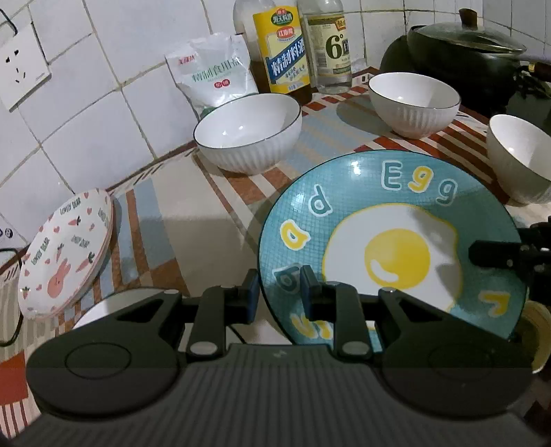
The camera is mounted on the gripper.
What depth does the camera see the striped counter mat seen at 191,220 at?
259 millimeters
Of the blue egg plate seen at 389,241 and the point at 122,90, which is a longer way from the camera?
The point at 122,90
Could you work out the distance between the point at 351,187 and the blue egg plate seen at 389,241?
57 millimeters
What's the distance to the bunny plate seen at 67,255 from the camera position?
262 millimeters
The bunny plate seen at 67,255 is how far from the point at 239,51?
369 millimeters
